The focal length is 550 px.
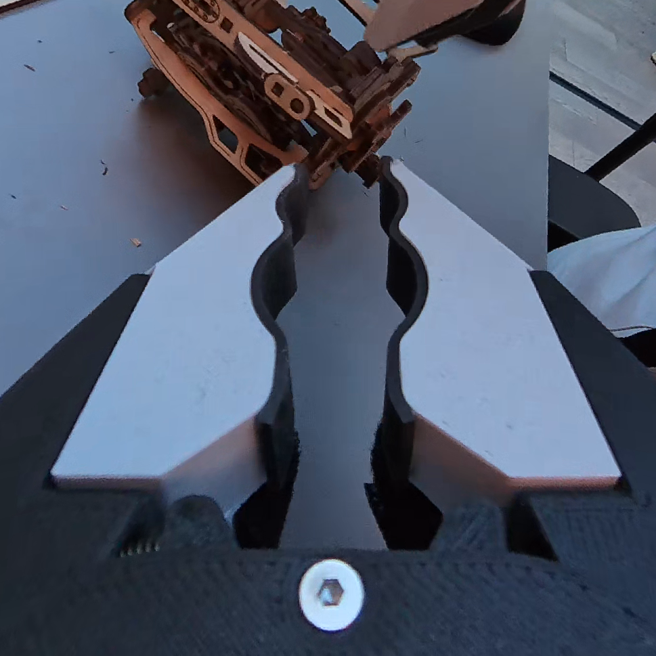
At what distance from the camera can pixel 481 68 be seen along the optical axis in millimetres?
296

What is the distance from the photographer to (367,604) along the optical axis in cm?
5.6

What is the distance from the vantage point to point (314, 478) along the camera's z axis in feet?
0.56

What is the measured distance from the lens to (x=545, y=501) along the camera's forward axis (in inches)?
2.60

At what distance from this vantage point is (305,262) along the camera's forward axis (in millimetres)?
195

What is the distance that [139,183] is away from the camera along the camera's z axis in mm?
180
